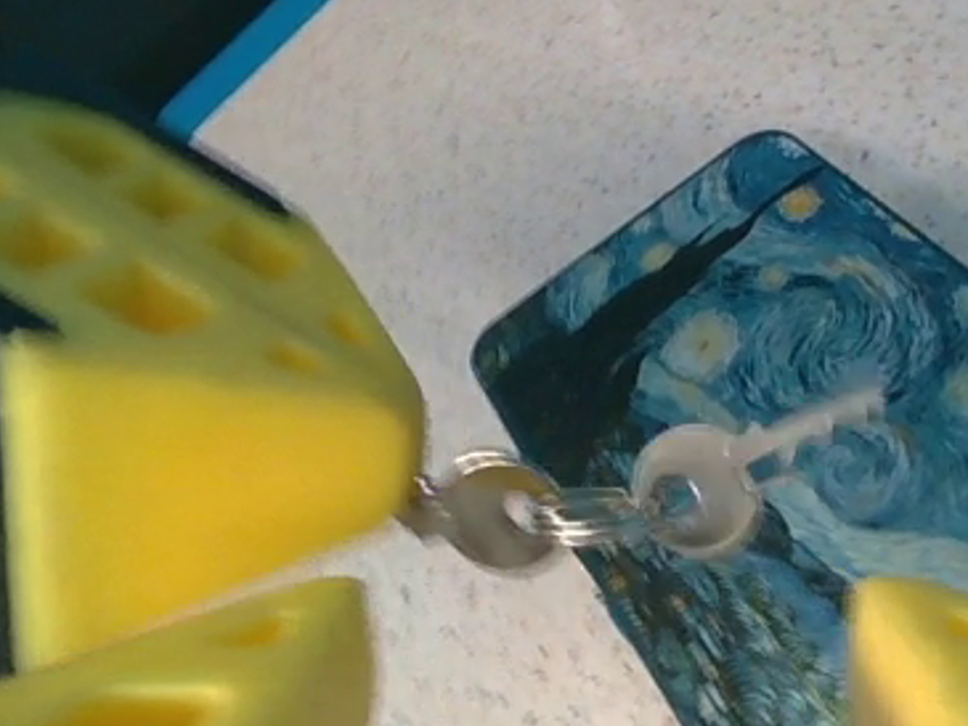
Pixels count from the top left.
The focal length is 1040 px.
Operator: In the direction the gripper is pointing, how far off is the swirling starry-night painting? Use a full sentence.
Robot: Counting only the direction the gripper points, the swirling starry-night painting is ahead of the jaw tips by 19.6 cm.
Operator: Give the lateral move that would center the gripper on the swirling starry-night painting. Use a full sentence.
Robot: The lateral move that lines the hand up with the swirling starry-night painting is 4.7 cm right.
